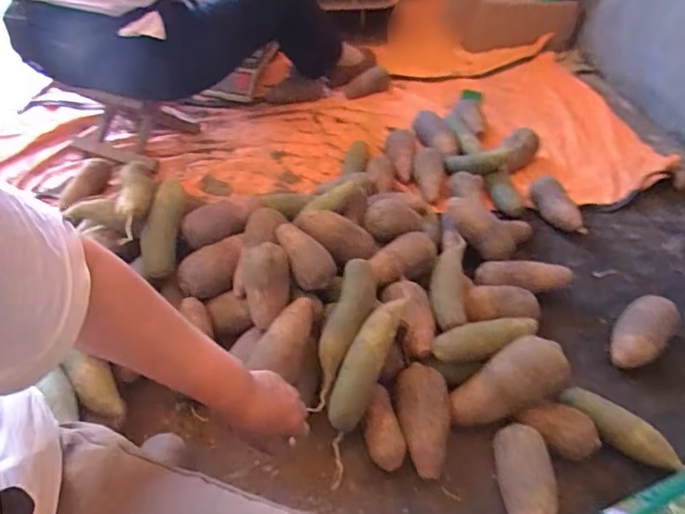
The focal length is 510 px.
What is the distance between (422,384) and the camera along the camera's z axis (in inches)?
29.17

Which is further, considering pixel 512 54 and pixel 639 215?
pixel 512 54

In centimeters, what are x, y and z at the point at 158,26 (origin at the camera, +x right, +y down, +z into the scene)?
(-34.2, -42.9, 92.3)

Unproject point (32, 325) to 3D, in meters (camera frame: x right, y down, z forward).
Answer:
(-0.164, 0.036, 0.257)

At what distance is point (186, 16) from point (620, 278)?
3.271 ft

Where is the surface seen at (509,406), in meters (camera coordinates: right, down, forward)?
(0.241, 0.218, 0.759)

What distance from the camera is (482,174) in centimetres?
116.2

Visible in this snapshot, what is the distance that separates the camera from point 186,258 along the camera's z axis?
83.6 cm

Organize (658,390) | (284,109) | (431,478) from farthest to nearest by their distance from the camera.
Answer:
1. (284,109)
2. (658,390)
3. (431,478)

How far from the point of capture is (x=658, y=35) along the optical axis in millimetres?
1334

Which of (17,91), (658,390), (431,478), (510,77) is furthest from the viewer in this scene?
(510,77)

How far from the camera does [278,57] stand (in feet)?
4.477

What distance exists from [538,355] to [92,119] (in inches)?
44.30

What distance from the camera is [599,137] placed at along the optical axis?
136.5cm

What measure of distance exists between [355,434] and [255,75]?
1032mm

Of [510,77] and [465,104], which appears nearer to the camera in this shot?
[465,104]

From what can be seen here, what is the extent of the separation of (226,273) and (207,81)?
1.601 ft

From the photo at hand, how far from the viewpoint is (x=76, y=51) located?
90.8 cm

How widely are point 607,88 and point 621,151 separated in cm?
28.6

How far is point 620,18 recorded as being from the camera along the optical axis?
4.723 ft

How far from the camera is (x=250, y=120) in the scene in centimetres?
133.2

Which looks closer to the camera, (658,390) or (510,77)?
(658,390)

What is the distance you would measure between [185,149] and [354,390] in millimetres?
761
